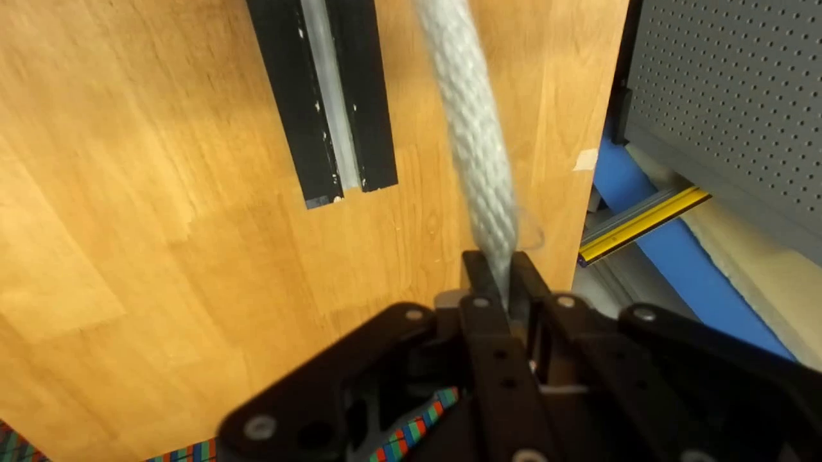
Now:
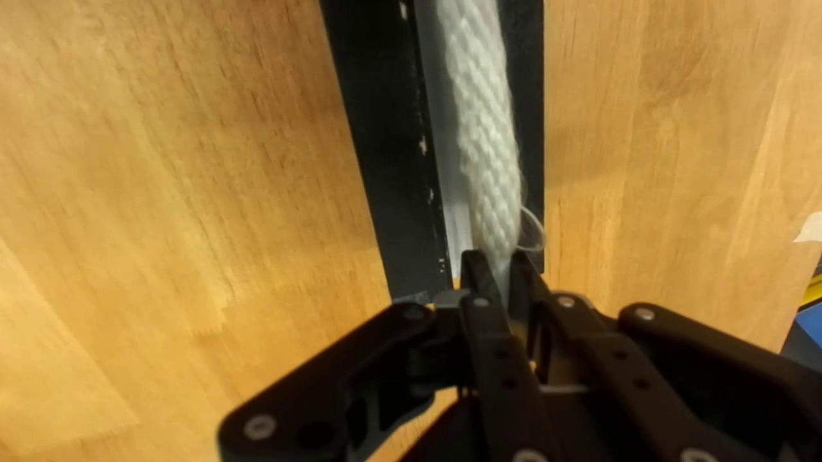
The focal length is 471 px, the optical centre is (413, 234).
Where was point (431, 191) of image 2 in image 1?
[324, 133]
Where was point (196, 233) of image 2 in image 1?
[169, 168]
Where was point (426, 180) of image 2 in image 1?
[321, 126]
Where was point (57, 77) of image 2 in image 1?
[76, 64]
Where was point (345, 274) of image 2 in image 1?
[274, 197]
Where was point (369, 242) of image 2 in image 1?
[291, 172]
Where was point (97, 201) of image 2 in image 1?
[100, 146]
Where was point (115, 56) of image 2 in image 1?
[116, 50]
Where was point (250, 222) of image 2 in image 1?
[207, 161]
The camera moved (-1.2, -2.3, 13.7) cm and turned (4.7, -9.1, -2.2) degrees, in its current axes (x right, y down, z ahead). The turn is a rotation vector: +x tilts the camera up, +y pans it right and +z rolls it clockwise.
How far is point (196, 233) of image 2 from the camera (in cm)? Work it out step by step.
Same point in image 1: (169, 168)
Lens distortion: small
Without the rotation = (169, 168) rotated by (-4.7, 9.1, 2.2) degrees = (261, 203)
Parallax in x = 261 - 196 = 65 px
Pixels from centre = 261 - 413 = -152 px
Depth = (focal length * move right - pixels from centre * move ahead) / parallax = (471 * (-1.2) - (-152) * 13.7) / 65 = (-565.2 - (-2082.4)) / 65 = 1517.2 / 65 = 23.3 cm
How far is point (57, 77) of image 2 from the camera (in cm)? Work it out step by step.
Same point in image 1: (76, 64)
Lens distortion: small
Without the rotation = (76, 64) rotated by (-4.7, 9.1, 2.2) degrees = (190, 110)
Parallax in x = 190 - 57 = 133 px
Pixels from centre = 190 - 413 = -223 px
Depth = (focal length * move right - pixels from centre * move ahead) / parallax = (471 * (-1.2) - (-223) * 13.7) / 133 = (-565.2 - (-3055.1)) / 133 = 2489.9 / 133 = 18.7 cm
